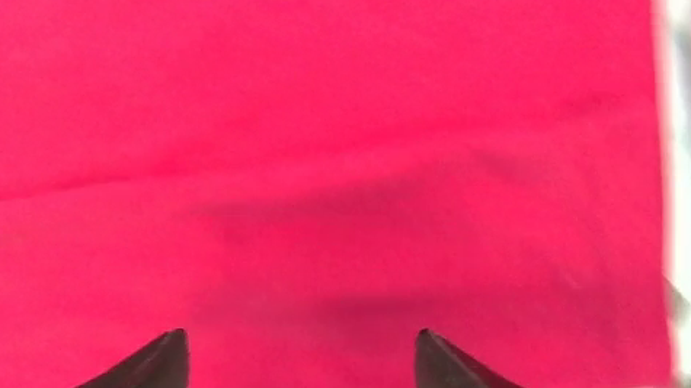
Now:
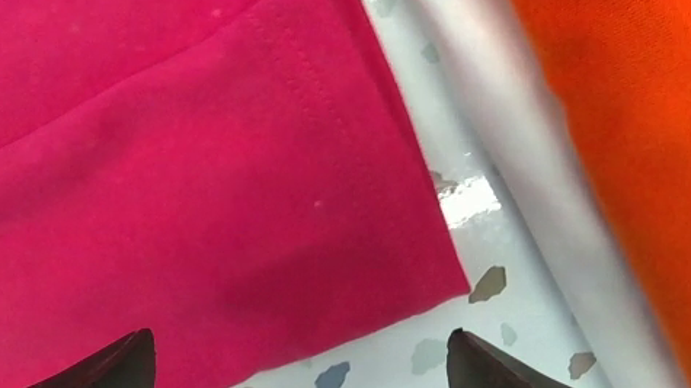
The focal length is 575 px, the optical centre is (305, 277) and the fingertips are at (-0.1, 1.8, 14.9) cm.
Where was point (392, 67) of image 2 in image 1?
[673, 193]
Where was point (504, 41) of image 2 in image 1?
out of view
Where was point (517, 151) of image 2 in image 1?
out of view
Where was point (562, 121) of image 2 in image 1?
out of view
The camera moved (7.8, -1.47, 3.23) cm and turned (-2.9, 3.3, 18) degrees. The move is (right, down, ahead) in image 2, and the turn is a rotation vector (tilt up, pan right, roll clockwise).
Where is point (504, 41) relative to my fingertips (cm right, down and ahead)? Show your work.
Match in image 1: out of view, so can't triangulate
Depth by eye ≈ 14.0 cm
Right of the camera = (x - centre x) × depth / focal length = (504 - 305) × 14.0 / 575 = 4.8 cm
Down from the camera = (y - centre y) × depth / focal length = (41 - 277) × 14.0 / 575 = -5.7 cm
Offset = (right, down, depth) - fingertips = (4.8, -5.7, 14.0) - (-0.1, 1.8, 14.9) = (4.9, -7.5, -0.9) cm
Between the fingers? no
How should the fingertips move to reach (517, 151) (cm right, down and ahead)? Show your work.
Match in image 1: out of view, so can't triangulate
Depth by eye ≈ 15.2 cm
Right of the camera = (x - centre x) × depth / focal length = (517 - 305) × 15.2 / 575 = 5.6 cm
Down from the camera = (y - centre y) × depth / focal length = (151 - 277) × 15.2 / 575 = -3.3 cm
Offset = (right, down, depth) - fingertips = (5.6, -3.3, 15.2) - (-0.1, 1.8, 14.9) = (5.7, -5.1, 0.3) cm
Between the fingers? no
